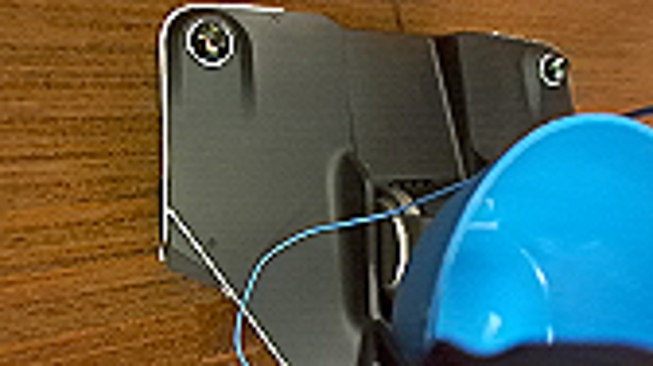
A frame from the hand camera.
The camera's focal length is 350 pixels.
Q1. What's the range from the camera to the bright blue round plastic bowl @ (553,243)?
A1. ~6.9 inches.

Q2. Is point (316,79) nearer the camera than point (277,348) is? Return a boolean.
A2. False

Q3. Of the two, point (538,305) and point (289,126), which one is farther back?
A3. Point (289,126).

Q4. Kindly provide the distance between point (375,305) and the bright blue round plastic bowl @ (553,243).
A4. ~10.1 inches.

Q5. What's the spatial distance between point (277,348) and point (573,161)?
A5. ~13.7 inches.

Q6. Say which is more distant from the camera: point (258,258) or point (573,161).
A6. Point (258,258).

